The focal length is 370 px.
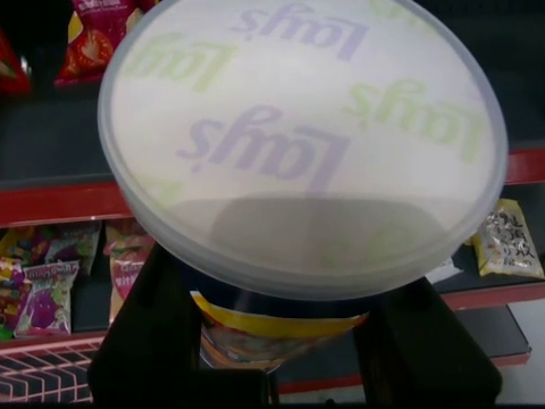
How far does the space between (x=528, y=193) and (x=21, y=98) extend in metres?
1.056

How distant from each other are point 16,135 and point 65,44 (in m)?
0.175

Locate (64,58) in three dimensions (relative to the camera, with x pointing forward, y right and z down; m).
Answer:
(0.483, -0.285, -0.200)

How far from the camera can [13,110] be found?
42.3 cm

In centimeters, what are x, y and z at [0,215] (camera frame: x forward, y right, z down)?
(35.1, -27.6, 1.1)

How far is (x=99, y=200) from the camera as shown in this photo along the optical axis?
1.163ft

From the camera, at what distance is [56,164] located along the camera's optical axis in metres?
0.368

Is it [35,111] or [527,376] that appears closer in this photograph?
[35,111]

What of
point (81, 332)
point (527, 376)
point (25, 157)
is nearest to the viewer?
point (25, 157)

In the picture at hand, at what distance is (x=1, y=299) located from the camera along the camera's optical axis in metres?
0.672

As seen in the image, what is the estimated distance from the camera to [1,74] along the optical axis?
0.439 meters

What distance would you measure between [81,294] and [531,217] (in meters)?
1.005

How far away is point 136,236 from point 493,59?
67.9 centimetres

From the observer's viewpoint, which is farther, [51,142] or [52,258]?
[52,258]

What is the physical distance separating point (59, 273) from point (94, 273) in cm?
6.6

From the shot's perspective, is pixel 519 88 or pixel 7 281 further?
pixel 7 281

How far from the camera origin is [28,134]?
397mm

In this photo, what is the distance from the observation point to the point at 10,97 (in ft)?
1.449

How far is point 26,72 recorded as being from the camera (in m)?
0.457

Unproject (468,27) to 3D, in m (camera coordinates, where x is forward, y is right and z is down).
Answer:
(0.581, 0.292, -0.265)

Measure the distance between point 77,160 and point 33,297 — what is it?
450mm

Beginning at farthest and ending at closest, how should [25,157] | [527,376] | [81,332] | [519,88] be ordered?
[527,376]
[81,332]
[519,88]
[25,157]

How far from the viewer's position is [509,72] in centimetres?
51.1
